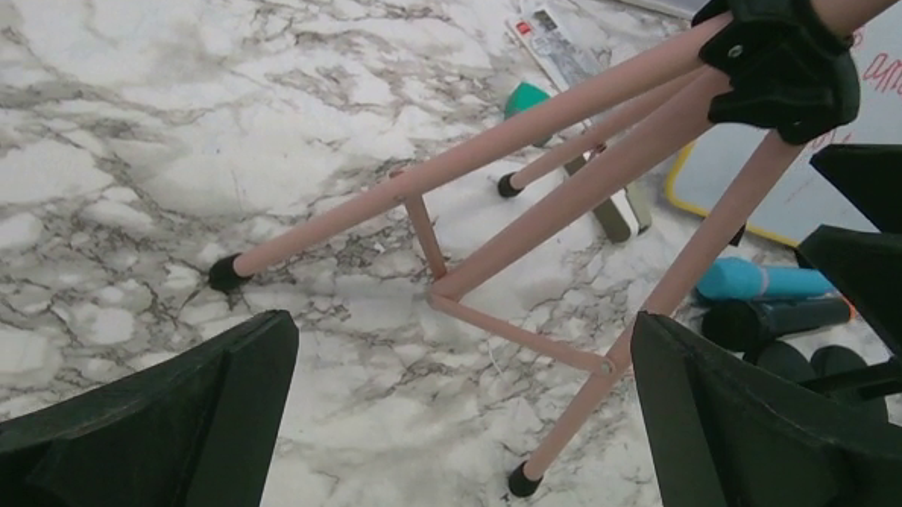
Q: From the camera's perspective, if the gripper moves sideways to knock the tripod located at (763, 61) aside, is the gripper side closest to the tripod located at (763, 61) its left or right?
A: right
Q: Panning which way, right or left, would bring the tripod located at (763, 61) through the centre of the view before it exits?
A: right
